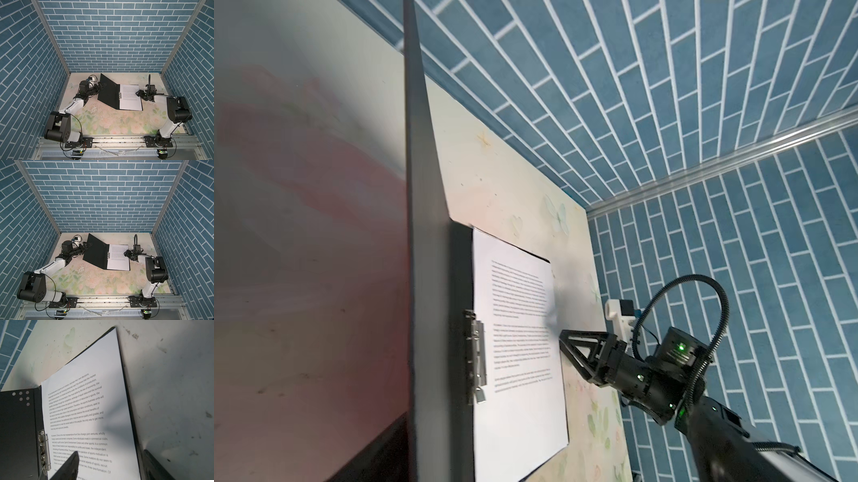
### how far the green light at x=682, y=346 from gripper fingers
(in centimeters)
35.0cm

